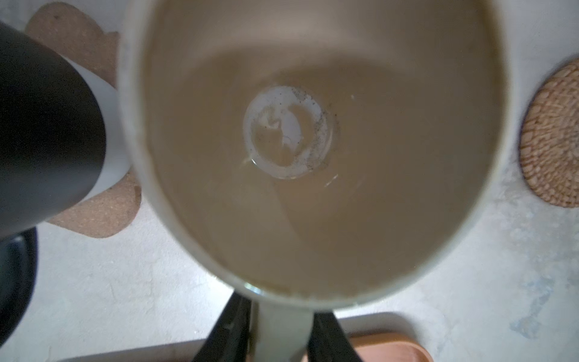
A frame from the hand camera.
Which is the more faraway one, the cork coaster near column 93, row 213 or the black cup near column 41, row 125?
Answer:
The cork coaster
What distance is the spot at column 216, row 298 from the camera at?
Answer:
6.0 inches
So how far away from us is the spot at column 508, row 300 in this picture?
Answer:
6.8 inches
